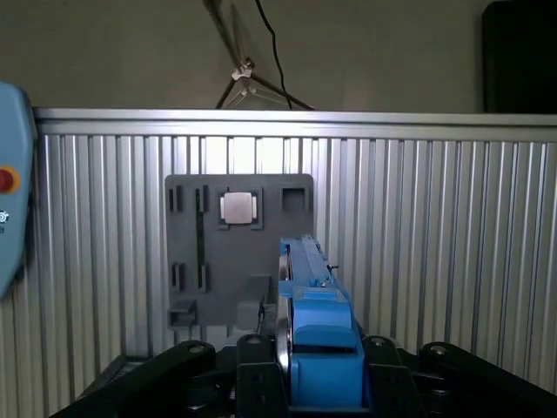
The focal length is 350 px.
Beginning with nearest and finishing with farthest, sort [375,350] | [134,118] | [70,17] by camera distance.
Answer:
[375,350], [134,118], [70,17]

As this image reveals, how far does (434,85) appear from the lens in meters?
1.23

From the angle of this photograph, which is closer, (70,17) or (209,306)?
(209,306)

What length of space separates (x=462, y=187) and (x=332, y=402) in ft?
1.50

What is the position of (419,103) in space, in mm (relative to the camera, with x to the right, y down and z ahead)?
(505, -396, 1227)

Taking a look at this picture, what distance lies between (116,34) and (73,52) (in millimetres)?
170

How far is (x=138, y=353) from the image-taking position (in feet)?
1.64

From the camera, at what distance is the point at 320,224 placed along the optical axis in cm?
48.4

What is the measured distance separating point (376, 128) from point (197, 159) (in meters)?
0.25

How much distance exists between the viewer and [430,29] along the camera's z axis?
4.002ft

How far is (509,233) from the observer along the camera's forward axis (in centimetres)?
48.6

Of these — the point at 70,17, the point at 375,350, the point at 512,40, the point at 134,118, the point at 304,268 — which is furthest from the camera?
the point at 70,17

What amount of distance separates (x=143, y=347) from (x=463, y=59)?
4.440 ft

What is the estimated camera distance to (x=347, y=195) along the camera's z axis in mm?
482

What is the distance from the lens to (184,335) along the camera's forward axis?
497 millimetres

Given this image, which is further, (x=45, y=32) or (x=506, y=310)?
(x=45, y=32)

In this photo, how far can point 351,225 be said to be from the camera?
1.588ft

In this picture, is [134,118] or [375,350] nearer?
[375,350]

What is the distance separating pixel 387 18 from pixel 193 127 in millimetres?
1068

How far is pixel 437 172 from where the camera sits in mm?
480

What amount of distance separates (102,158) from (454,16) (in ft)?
4.29

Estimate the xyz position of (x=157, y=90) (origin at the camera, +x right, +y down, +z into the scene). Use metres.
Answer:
(-0.433, -0.447, 1.238)

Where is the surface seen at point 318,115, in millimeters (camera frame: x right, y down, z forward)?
(55, -135, 473)
